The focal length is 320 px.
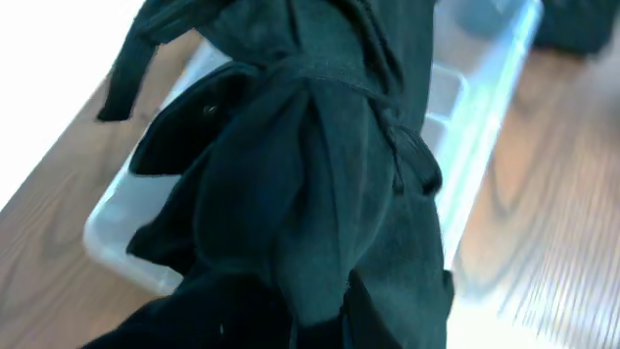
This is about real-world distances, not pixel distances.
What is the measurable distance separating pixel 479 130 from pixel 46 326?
0.573 m

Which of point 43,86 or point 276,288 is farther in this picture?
point 43,86

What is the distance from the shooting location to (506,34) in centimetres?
42.9

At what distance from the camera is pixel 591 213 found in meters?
0.352

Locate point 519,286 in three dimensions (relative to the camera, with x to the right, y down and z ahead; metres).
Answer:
(0.224, 0.120, 0.336)

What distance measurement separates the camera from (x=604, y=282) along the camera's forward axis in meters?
0.328

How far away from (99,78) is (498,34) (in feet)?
1.907

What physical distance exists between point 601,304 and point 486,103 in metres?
0.251

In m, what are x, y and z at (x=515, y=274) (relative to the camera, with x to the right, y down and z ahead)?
(0.223, 0.109, 0.340)

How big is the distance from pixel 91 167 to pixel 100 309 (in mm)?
187

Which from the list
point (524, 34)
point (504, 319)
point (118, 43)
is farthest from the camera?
point (118, 43)

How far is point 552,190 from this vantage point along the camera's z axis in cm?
36.4

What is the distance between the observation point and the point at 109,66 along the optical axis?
0.485 m

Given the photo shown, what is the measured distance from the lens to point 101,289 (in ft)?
1.241

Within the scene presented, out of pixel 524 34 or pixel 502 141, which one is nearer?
pixel 502 141

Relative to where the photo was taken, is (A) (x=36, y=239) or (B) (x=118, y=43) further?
(B) (x=118, y=43)

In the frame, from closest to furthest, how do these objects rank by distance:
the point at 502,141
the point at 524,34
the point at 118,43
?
the point at 502,141
the point at 524,34
the point at 118,43

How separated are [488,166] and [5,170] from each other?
0.610 metres

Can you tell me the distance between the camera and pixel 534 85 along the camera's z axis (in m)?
0.408

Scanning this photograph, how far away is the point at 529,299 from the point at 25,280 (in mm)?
586

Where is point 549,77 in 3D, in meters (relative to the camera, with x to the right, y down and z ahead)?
(0.313, -0.126, 0.409)

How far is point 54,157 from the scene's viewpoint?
0.445 meters

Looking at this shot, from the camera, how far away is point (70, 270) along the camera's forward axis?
1.279 ft
